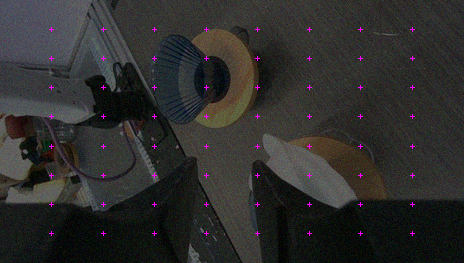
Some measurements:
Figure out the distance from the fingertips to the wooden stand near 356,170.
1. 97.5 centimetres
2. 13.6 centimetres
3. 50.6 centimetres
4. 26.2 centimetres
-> 2
